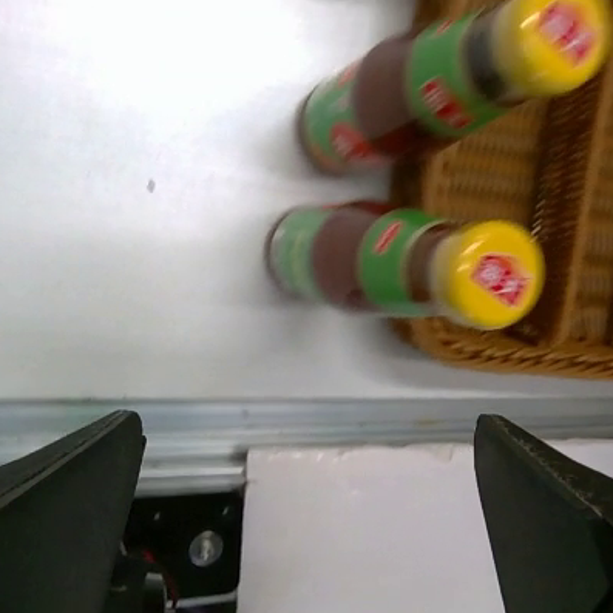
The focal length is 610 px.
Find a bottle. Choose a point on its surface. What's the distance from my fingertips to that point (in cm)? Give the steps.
Where the fingertips would meet: at (304, 427), depth ≈ 14.9 cm
Bottle: at (425, 90), depth ≈ 21.8 cm
Forward = object depth - fingertip depth = 21.8 - 14.9 = 6.9 cm
Right of the fingertips ≈ 4.1 cm
Down from the fingertips ≈ -11.4 cm
Total distance = √(forward² + right² + down²) = √(6.9² + 4.1² + (-11.4)²) = 13.9 cm
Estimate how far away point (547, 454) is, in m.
0.111
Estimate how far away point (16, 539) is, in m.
0.093
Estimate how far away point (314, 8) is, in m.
0.330
